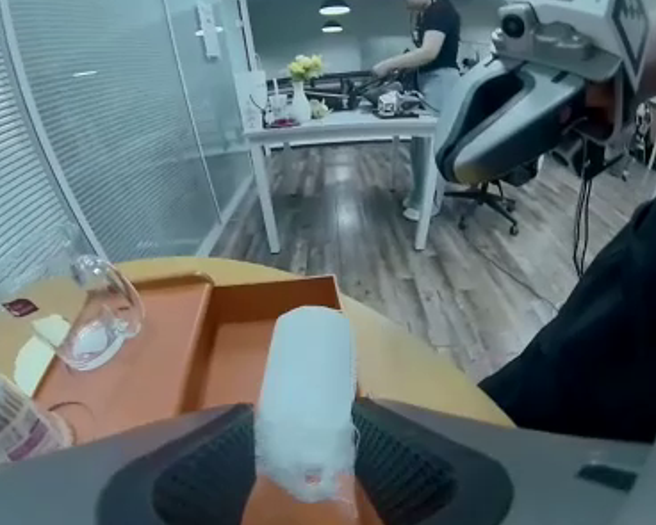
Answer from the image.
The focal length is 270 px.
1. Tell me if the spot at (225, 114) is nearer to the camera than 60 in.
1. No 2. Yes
1
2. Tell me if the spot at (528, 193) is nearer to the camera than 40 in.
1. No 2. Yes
1
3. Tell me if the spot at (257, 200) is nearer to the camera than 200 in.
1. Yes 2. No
1
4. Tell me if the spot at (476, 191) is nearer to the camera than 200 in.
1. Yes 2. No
1
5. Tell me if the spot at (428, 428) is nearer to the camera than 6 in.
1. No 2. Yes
2
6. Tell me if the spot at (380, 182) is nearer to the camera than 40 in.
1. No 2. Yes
1
